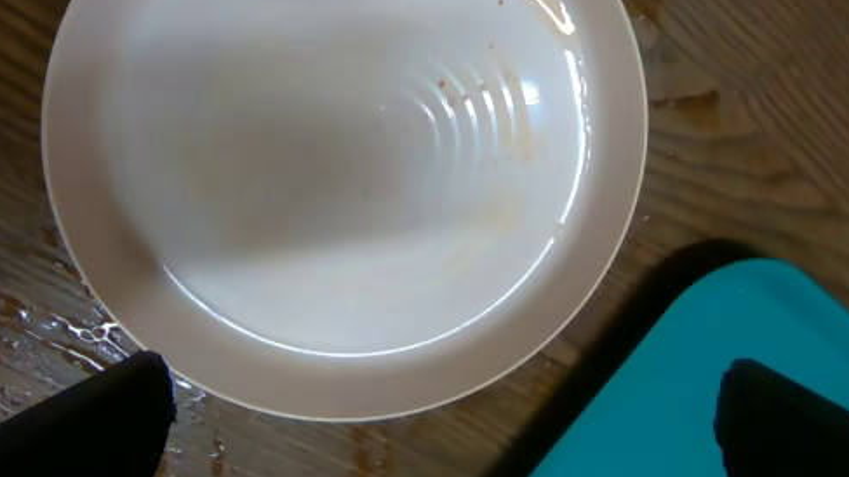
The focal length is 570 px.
Is the target, the tray seen at [703, 347], left or right of where the fingers are?

I'm going with right.

How far do the fingertips need to slide left or right to match up with the plate seen at [347, 129]?

Maybe 3.3 centimeters left.

If the hand keeps moving straight where it points, how far until the fingertips are level with the tray seen at [703, 347]?

Roughly 13.4 centimeters ahead of the tips.

How far should I advance the hand so its fingertips are level with the plate seen at [347, 129]?

11.2 centimeters.

